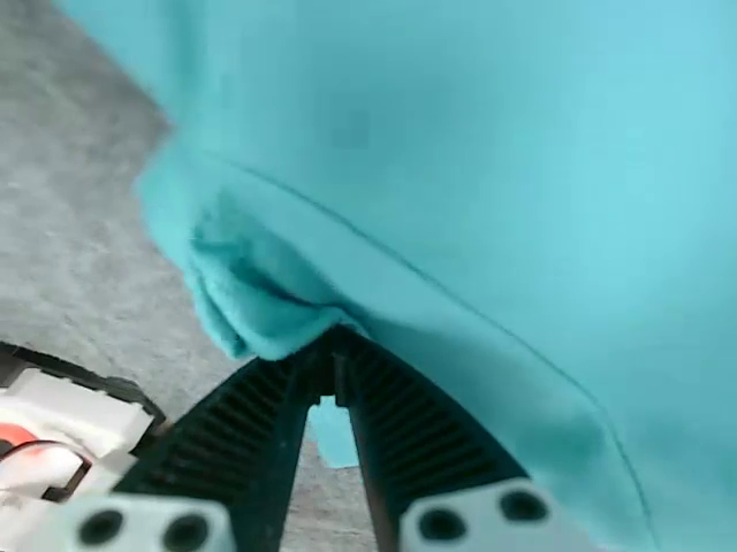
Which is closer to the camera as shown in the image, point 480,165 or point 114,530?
point 114,530

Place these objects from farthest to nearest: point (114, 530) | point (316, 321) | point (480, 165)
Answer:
point (316, 321)
point (480, 165)
point (114, 530)

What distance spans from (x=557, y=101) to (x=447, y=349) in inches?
2.49

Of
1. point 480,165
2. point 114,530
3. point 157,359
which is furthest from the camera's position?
point 157,359

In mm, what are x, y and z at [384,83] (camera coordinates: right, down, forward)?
(4, -31, 87)

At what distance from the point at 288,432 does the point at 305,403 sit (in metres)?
0.015

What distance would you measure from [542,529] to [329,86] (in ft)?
0.249

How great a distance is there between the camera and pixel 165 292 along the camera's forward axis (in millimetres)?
151

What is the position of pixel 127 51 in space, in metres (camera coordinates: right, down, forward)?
(-0.043, -0.040, 0.096)

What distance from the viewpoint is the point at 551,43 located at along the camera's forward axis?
0.078 meters

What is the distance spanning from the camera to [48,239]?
0.489 ft

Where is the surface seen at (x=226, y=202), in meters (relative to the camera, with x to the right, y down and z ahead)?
(-0.029, -0.014, 0.111)

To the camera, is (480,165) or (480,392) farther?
(480,392)

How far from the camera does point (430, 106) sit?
0.088 m

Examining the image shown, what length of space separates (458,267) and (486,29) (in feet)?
0.156

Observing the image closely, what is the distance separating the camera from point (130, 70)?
10.1cm

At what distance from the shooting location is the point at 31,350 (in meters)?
0.200

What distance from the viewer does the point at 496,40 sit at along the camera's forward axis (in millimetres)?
79

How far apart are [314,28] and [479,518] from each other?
0.257 feet

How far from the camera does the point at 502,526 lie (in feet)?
0.240

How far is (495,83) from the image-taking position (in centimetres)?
8.3

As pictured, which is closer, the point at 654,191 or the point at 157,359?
the point at 654,191
